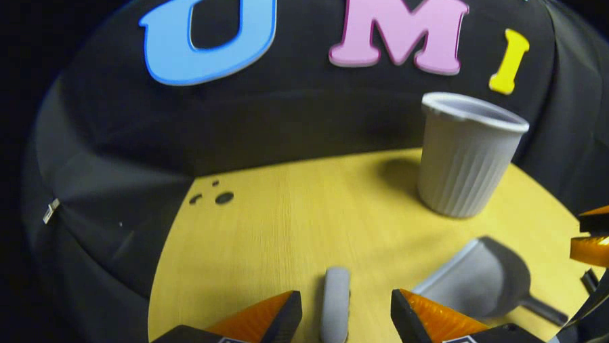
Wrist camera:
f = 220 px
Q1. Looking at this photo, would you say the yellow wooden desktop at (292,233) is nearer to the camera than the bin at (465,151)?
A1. No

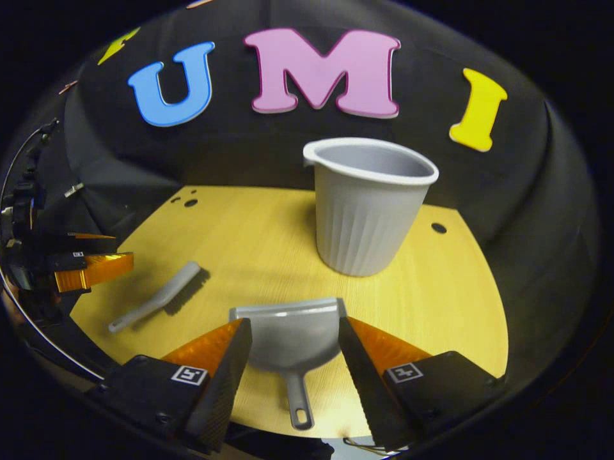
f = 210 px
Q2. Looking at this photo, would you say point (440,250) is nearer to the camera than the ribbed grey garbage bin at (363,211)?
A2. No

